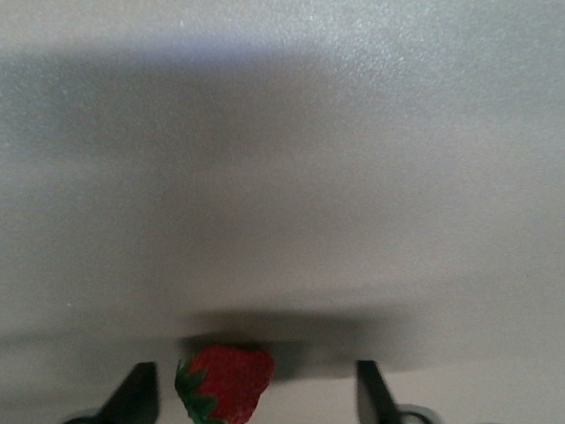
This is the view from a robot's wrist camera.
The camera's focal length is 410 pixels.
[INFO] the point at (168, 310) distance from viewpoint (cm): 15
[INFO] the point at (270, 127) distance from viewpoint (cm): 13
[INFO] the point at (212, 382) distance from viewpoint (cm): 14
[INFO] the point at (25, 127) distance from viewpoint (cm): 13
[INFO] the point at (331, 88) distance from viewpoint (cm): 13
[INFO] the point at (511, 175) distance from viewpoint (cm): 14
